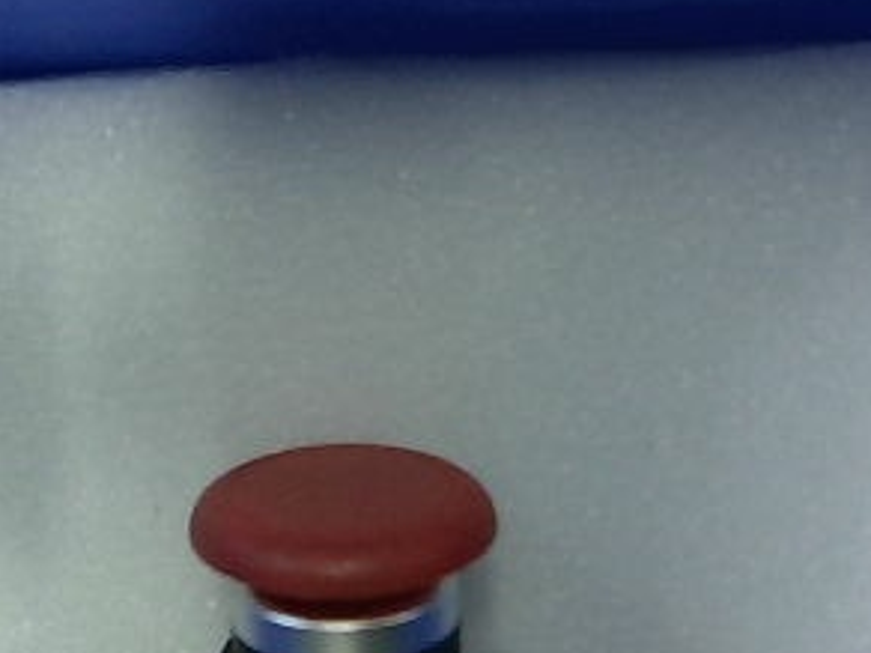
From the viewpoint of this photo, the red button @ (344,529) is 6.5 in away.
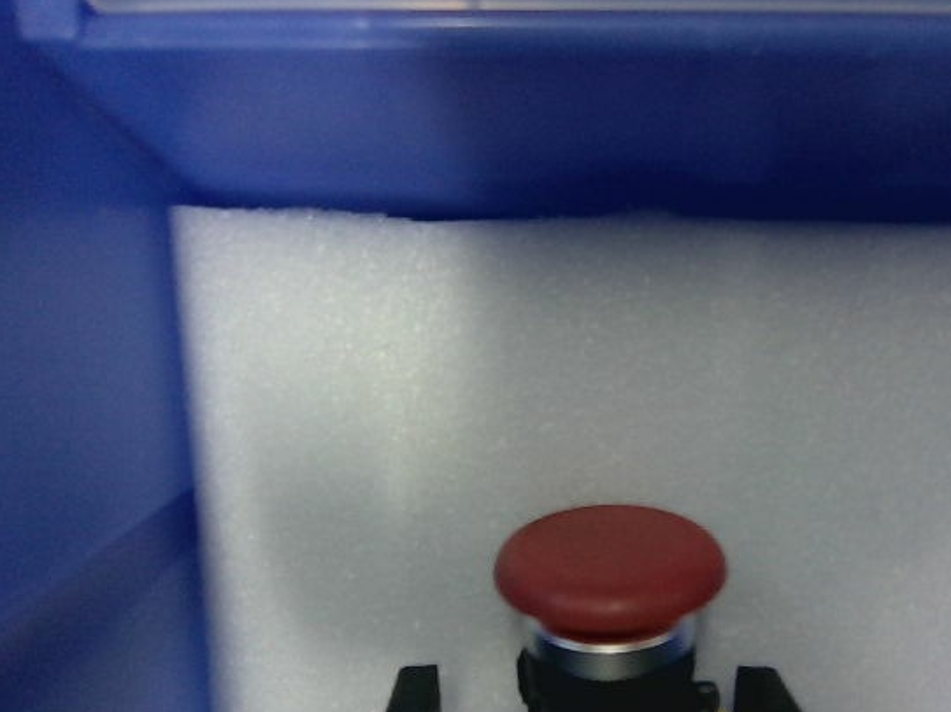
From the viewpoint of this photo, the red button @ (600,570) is 5.2 in away.
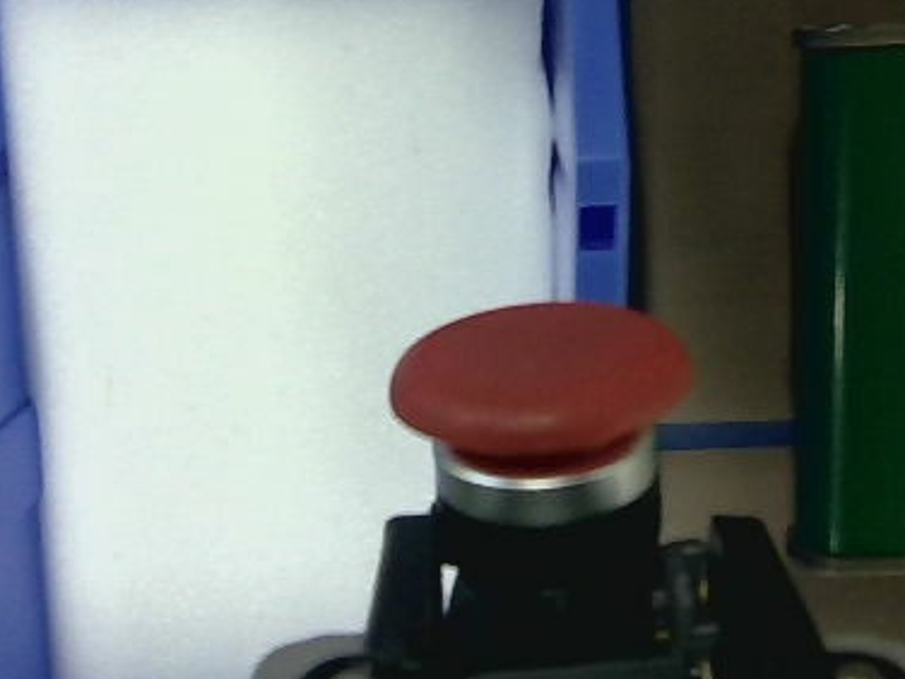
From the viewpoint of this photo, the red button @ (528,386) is 5.5 in away.
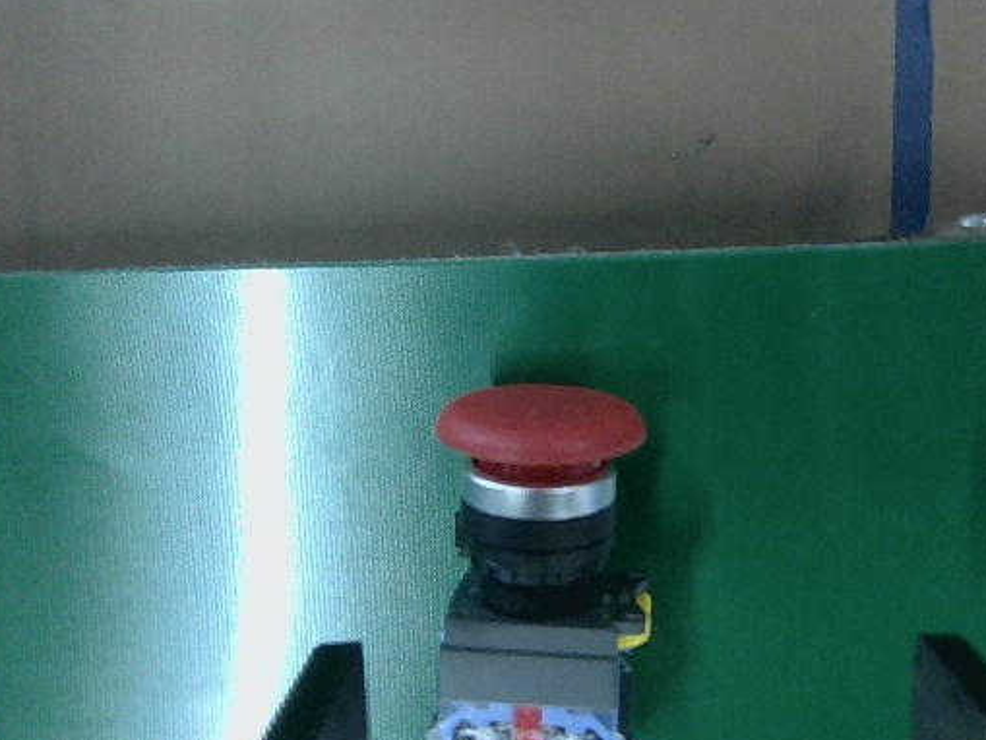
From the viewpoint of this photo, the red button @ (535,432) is 6.7 in away.
